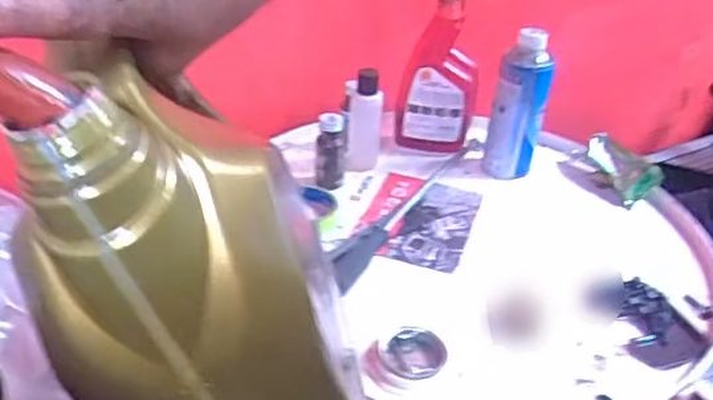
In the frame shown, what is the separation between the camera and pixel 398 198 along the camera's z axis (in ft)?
2.98

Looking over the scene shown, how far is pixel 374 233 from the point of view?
822 millimetres

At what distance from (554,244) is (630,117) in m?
0.84

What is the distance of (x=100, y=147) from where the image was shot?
25.8 centimetres

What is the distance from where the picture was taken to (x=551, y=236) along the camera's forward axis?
87.4 cm

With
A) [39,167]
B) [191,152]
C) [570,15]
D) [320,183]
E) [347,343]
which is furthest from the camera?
[570,15]

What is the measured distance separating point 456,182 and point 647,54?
31.69 inches

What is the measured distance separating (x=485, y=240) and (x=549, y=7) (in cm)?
65.5

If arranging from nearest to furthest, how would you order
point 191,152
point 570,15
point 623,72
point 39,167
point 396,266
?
point 39,167 < point 191,152 < point 396,266 < point 570,15 < point 623,72

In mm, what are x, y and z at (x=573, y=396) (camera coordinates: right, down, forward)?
(192, 175, 657)

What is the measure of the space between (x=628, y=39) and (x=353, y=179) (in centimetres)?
83.7

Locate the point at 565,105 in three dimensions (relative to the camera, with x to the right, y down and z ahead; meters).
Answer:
(0.422, -0.191, 1.497)

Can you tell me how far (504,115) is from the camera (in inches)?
36.87

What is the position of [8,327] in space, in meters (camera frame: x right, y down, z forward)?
(-0.253, 0.093, 0.538)

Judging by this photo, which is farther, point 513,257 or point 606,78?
point 606,78

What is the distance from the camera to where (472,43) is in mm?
1304

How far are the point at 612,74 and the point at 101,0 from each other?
1.41m

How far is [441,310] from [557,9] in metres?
0.82

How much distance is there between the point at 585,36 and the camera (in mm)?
1429

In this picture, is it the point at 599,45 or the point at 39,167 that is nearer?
the point at 39,167

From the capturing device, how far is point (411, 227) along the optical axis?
851 millimetres

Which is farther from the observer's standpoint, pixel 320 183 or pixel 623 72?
pixel 623 72

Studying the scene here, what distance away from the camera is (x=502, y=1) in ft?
4.15
